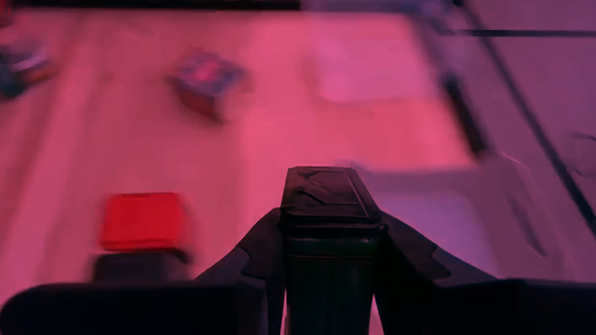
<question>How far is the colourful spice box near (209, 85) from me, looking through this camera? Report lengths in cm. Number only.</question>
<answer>36.4</answer>
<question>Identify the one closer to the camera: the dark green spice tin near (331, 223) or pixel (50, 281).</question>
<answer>dark green spice tin near (331, 223)</answer>
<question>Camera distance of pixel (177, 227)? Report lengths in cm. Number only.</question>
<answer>24.1</answer>
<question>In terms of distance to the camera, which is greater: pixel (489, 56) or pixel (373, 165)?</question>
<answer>pixel (489, 56)</answer>
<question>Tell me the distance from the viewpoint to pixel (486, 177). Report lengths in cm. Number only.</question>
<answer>32.8</answer>
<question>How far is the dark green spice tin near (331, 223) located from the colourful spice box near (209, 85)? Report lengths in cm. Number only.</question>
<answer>32.5</answer>
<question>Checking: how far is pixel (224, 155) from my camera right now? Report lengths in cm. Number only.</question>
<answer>36.8</answer>
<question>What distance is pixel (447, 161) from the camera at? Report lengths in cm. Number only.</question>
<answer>39.2</answer>
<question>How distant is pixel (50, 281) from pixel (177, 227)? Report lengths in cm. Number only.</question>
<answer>15.9</answer>
